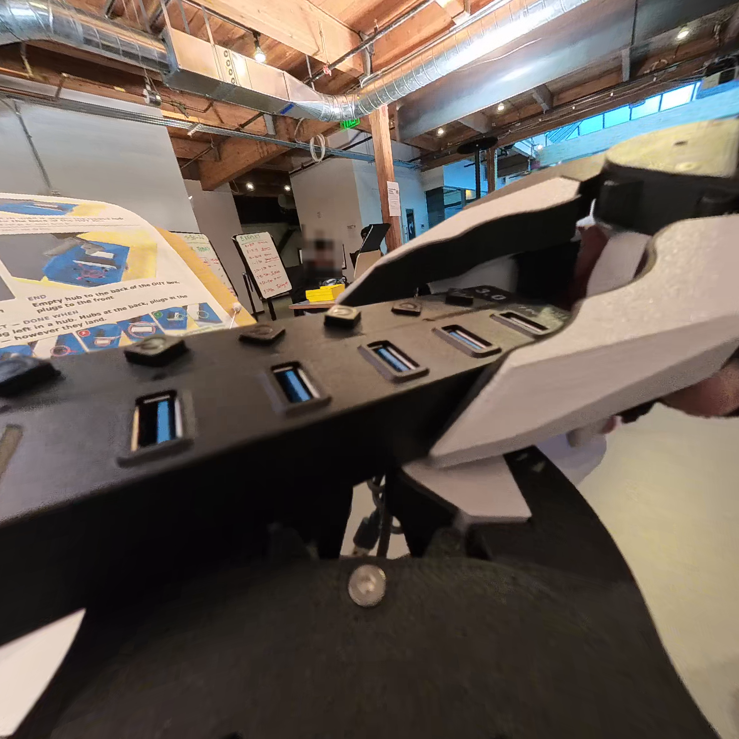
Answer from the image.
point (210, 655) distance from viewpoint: 4.2 cm.
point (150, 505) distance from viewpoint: 4.4 cm.
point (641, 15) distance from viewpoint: 270.4 cm.
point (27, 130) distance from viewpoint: 297.8 cm.
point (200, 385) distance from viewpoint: 5.9 cm.
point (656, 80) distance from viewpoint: 473.1 cm.
